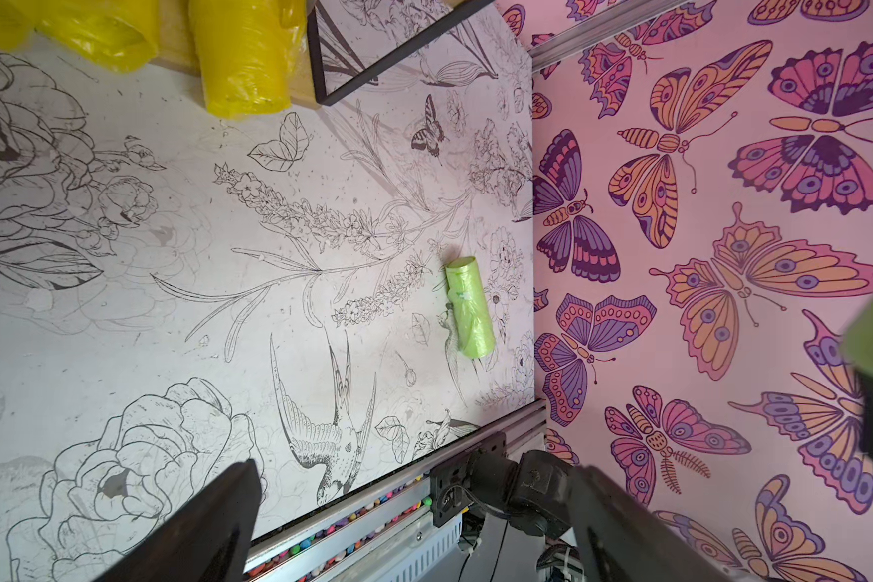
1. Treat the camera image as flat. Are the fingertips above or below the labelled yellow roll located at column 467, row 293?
below
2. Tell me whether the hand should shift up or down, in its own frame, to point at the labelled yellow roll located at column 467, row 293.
down
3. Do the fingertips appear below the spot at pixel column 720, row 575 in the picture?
no
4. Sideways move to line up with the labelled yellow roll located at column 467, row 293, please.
right: 6.9 cm
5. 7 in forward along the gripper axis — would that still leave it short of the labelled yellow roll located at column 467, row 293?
yes
